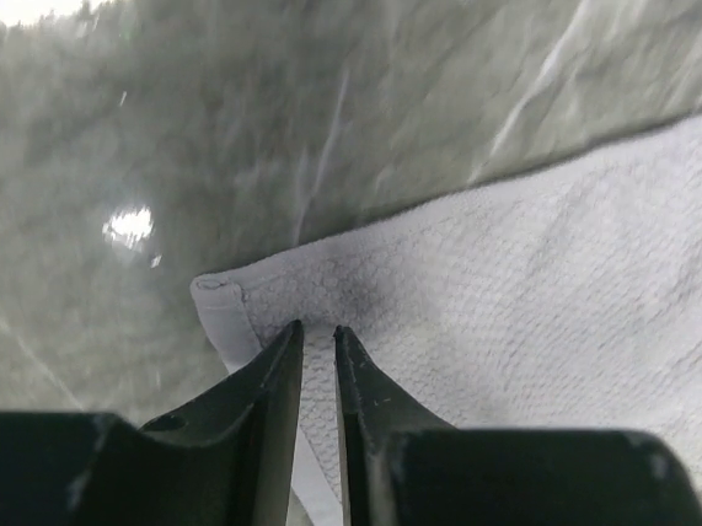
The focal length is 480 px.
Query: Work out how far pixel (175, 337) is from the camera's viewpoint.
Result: 14 centimetres
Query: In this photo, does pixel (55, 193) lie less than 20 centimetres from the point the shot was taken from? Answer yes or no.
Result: Yes
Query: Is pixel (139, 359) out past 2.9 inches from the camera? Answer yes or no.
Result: Yes
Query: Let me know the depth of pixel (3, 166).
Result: 11 centimetres
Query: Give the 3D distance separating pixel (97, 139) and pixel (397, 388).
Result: 9 centimetres
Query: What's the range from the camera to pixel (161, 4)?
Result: 10 centimetres
